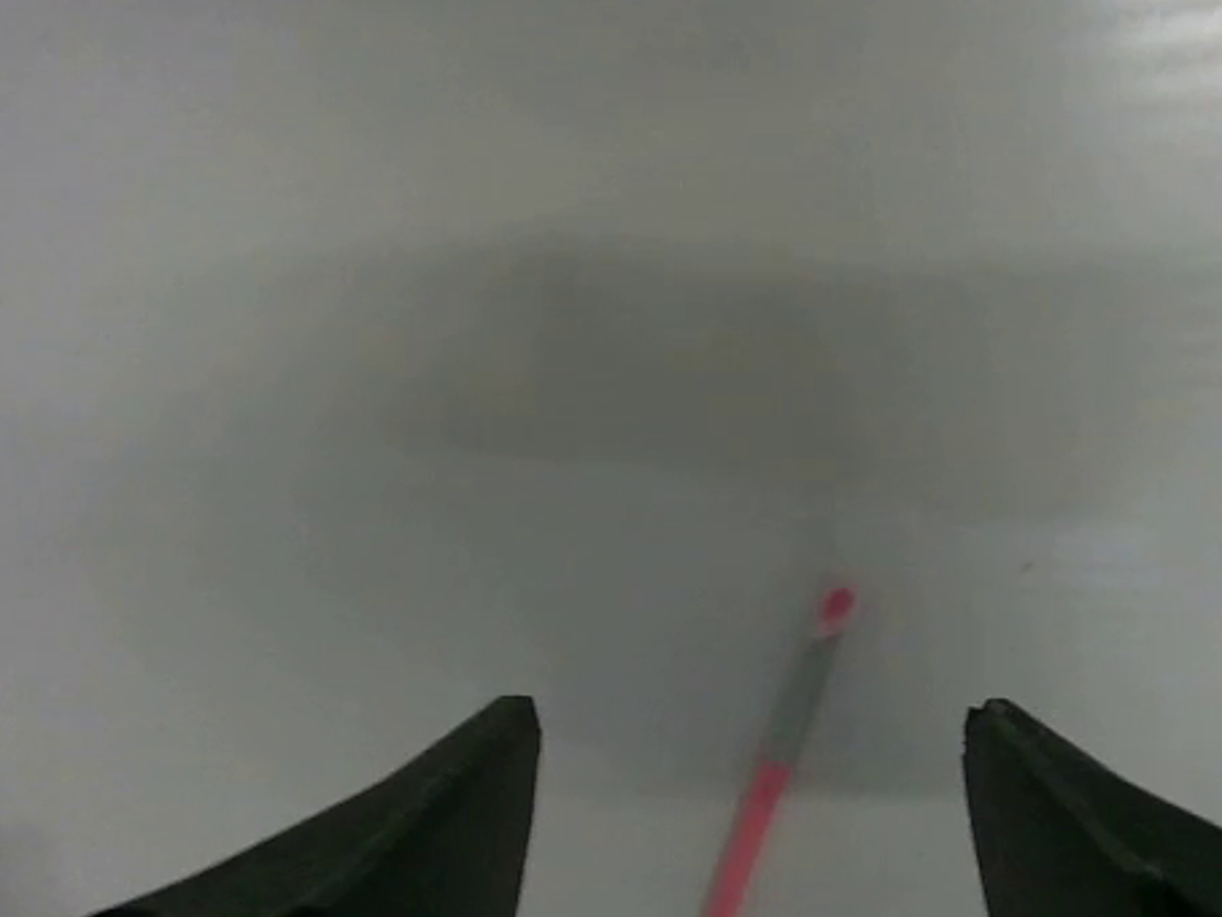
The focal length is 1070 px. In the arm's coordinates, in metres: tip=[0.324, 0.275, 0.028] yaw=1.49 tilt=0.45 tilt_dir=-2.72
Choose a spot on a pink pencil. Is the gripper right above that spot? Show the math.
Pink pencil: at (799, 694)
Spot straight below the gripper: (808, 566)
Offset right in the picture ≈ -0.001 m
Offset up in the picture ≈ -0.027 m
Picture right, in the arm's axes = (cos(yaw), sin(yaw)) = (cos(1.49), sin(1.49)) = (0.081, 0.997)
Picture up, in the arm's axes = (-sin(yaw), cos(yaw)) = (-0.997, 0.081)
Move = offset right · picture right + offset up · picture up = -0.001 · (0.081, 0.997) + (-0.027) · (-0.997, 0.081) = (0.027, -0.003) m
Target = tip + move = (0.324, 0.275) + (0.027, -0.003) = (0.351, 0.272) m
Distance to move = √(0.027² + (-0.003)²) = 0.027 m
Lined up (within 0.02 m)? 0.027 ≥ 0.02, so no
